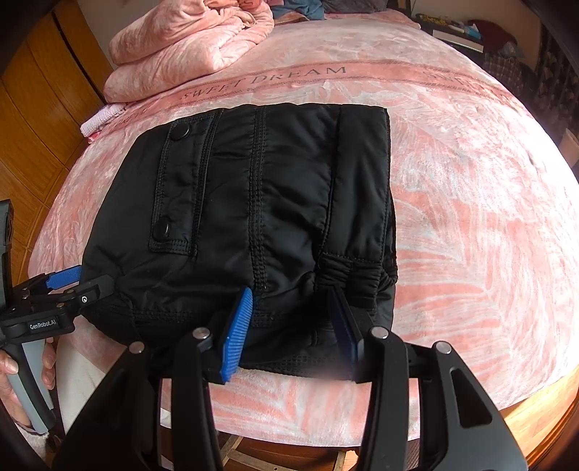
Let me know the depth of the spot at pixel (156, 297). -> 0.137 metres
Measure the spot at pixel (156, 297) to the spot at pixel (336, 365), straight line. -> 0.134 metres
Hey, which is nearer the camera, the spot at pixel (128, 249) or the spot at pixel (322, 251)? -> the spot at pixel (322, 251)
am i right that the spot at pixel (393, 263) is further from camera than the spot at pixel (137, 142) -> no
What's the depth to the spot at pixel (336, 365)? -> 0.121 metres
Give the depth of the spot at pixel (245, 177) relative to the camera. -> 0.140 metres
